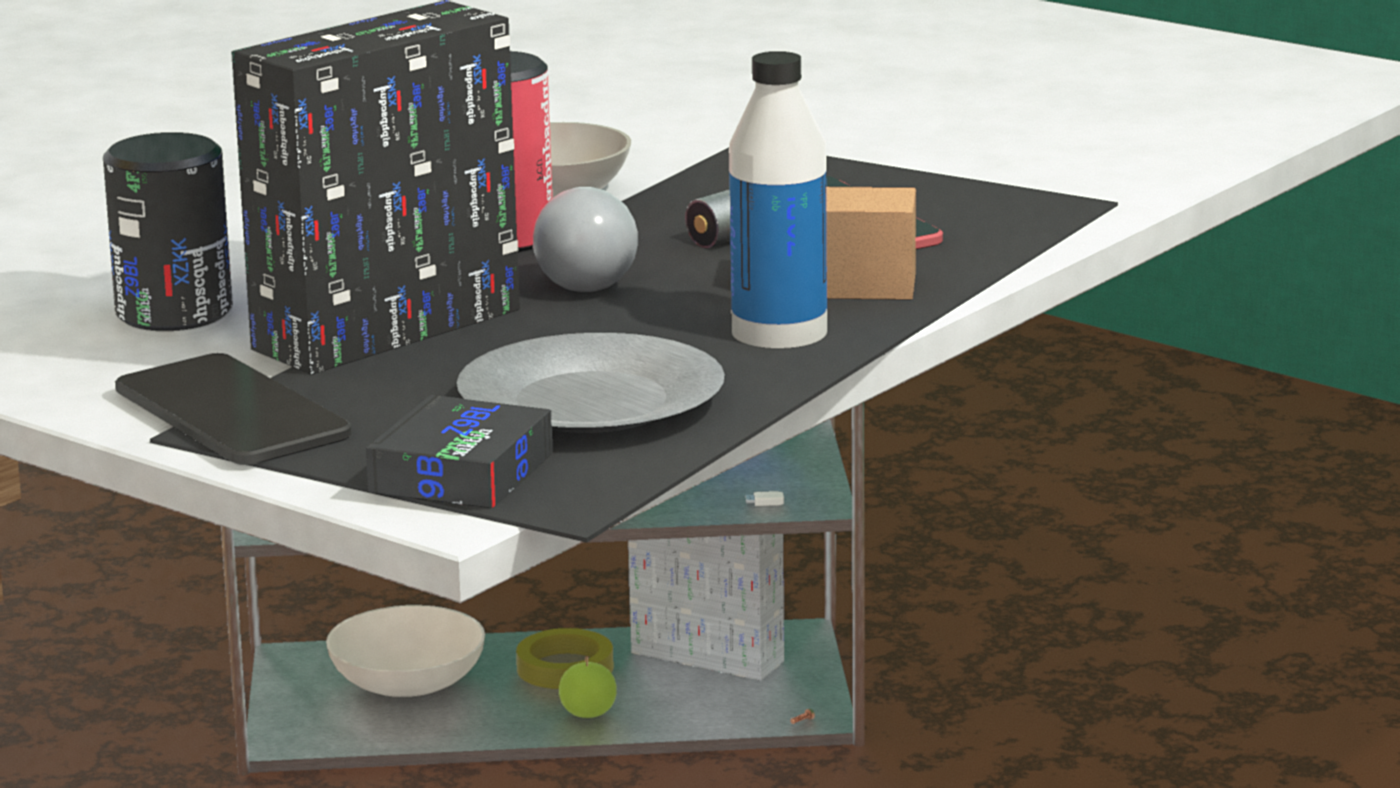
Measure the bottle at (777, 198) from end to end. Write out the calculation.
True span: about 18.1 cm
Opposite edges: (776, 51), (779, 347)
Span in the image = sqrt((779 - 776)^2 + (347 - 51)^2) = 296 px
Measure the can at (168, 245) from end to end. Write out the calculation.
True span: about 12.5 cm
Opposite edges: (161, 132), (174, 330)
Span in the image = sqrt((174 - 161)^2 + (330 - 132)^2) = 198 px
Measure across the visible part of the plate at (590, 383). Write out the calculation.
True span: about 15.5 cm
Opposite edges: (457, 383), (722, 383)
Span in the image = 722 - 457 = 265 px
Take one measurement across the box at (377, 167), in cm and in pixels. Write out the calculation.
True span: about 20.1 cm
Opposite edges: (368, 18), (390, 349)
Span in the image = sqrt((390 - 368)^2 + (349 - 18)^2) = 332 px
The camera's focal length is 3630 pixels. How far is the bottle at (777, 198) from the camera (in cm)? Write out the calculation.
Distance from the camera = focal length * true span / span in the image = 3630 * 18.1 / 296 = 222.0 cm
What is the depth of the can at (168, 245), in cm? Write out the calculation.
Distance from the camera = focal length * true span / span in the image = 3630 * 12.5 / 198 = 229.2 cm
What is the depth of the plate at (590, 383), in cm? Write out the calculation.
Distance from the camera = focal length * true span / span in the image = 3630 * 15.5 / 265 = 212.3 cm
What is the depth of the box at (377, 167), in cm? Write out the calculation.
Distance from the camera = focal length * true span / span in the image = 3630 * 20.1 / 332 = 219.8 cm
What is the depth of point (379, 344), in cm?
221.1
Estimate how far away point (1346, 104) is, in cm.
268.6
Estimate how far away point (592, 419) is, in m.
2.093
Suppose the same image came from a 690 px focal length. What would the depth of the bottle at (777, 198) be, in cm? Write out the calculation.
Distance from the camera = focal length * true span / span in the image = 690 * 18.1 / 296 = 42.2 cm
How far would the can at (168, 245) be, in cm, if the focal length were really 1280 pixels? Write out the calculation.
Distance from the camera = focal length * true span / span in the image = 1280 * 12.5 / 198 = 80.8 cm
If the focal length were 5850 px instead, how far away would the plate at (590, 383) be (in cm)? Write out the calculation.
Distance from the camera = focal length * true span / span in the image = 5850 * 15.5 / 265 = 342.2 cm
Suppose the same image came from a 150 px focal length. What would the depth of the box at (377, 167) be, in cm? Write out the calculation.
Distance from the camera = focal length * true span / span in the image = 150 * 20.1 / 332 = 9.1 cm
